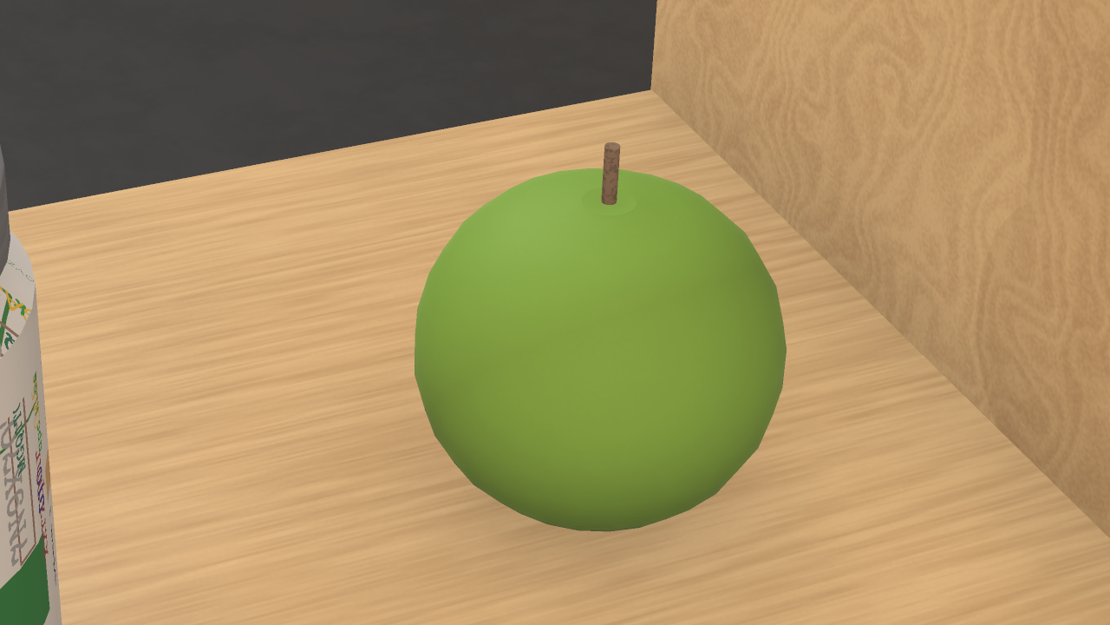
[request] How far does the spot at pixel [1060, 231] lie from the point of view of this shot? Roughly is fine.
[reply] 44 centimetres.
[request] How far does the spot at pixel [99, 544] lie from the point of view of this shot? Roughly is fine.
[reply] 43 centimetres.
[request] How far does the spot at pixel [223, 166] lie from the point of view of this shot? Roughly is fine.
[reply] 110 centimetres.
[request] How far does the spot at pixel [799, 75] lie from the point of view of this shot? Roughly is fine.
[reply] 51 centimetres.
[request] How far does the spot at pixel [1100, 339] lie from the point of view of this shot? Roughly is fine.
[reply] 43 centimetres.
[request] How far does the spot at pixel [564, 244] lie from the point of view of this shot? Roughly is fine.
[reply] 41 centimetres.
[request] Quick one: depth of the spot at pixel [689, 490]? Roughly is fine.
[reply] 42 centimetres.
